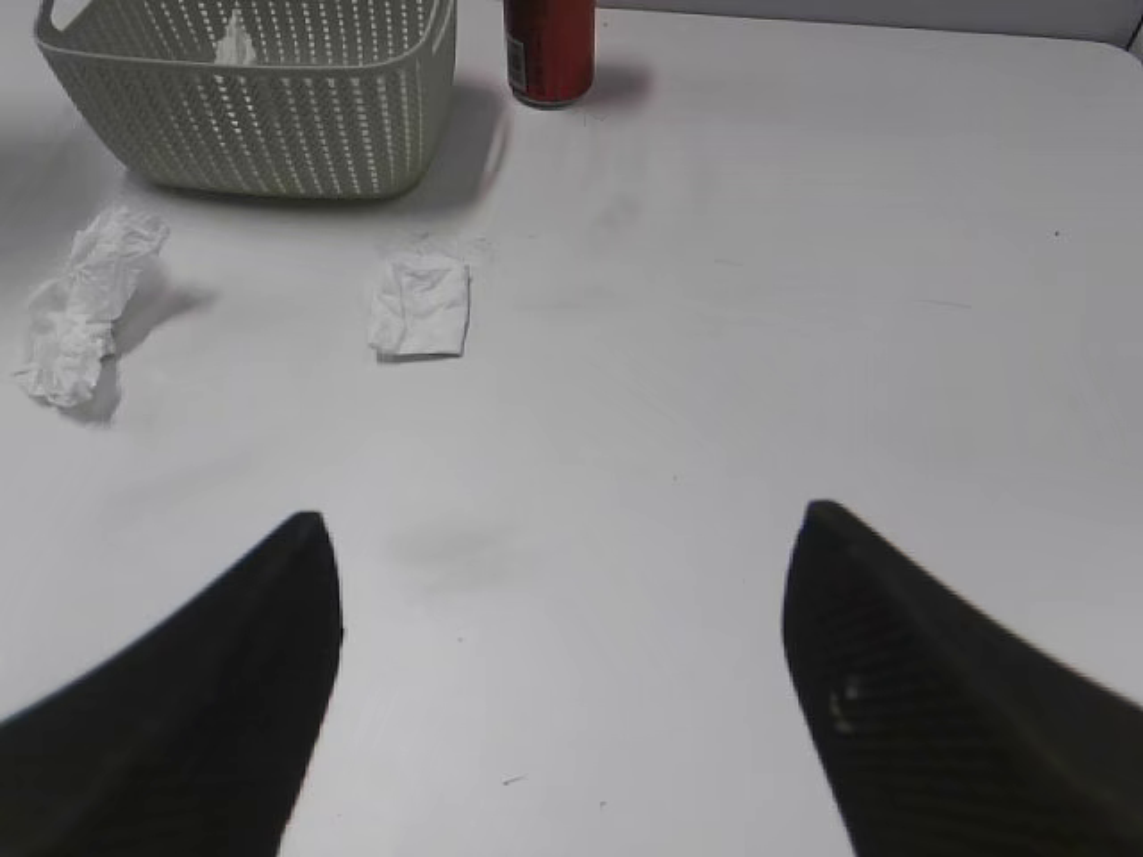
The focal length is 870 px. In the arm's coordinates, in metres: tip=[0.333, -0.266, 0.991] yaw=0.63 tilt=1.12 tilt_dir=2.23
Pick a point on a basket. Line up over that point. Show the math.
Basket: at (252, 125)
Spot straight below the gripper: below the picture
Offset right in the picture: about -0.161 m
Offset up in the picture: about 0.336 m
Picture right, in the arm's axes = (cos(yaw), sin(yaw)) = (cos(0.63), sin(0.63)) = (0.808, 0.589)
Picture up, in the arm's axes = (-sin(yaw), cos(yaw)) = (-0.589, 0.808)
Move = offset right * picture right + offset up * picture up = -0.161 * (0.808, 0.589) + 0.336 * (-0.589, 0.808) = (-0.328, 0.177) m
Target = tip + move = (0.333, -0.266) + (-0.328, 0.177) = (0.005, -0.089) m
Distance to move = sqrt((-0.328)^2 + 0.177^2) = 0.373 m
Lined up to begin with (within 0.02 m)? 0.373 >= 0.02, so no
